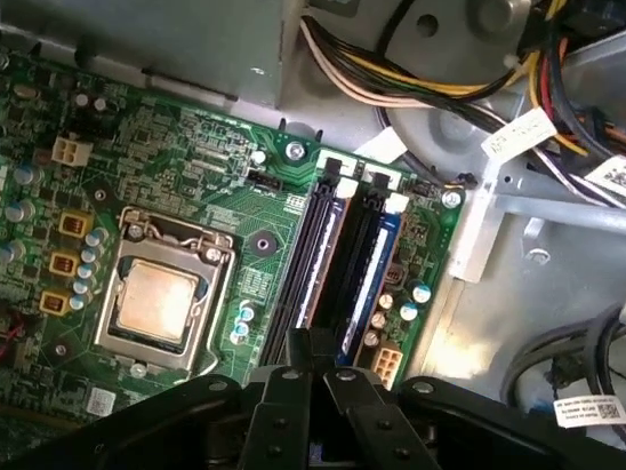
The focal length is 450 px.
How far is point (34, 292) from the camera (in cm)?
20.4
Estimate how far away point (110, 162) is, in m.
0.197
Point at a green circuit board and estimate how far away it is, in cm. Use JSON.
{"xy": [170, 157], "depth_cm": 19.7}
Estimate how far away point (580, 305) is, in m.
0.225
